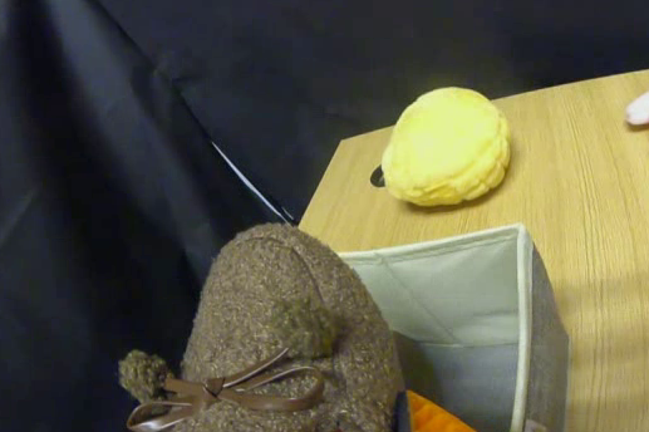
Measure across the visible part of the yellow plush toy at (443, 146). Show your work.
True size ≈ 15.4 cm
Edge pixels: (381, 153), (510, 140)
Size in pixels = √((510 − 381)² + (153 − 140)²) = 130 px
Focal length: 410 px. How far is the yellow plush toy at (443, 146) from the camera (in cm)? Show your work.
Depth = focal length × true size / size in pixels = 410 × 15.4 / 130 = 48.6 cm
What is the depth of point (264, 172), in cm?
97.7
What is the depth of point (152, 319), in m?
0.679
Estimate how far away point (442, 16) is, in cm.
59.4
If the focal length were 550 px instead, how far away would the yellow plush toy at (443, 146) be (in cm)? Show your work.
Depth = focal length × true size / size in pixels = 550 × 15.4 / 130 = 65.2 cm
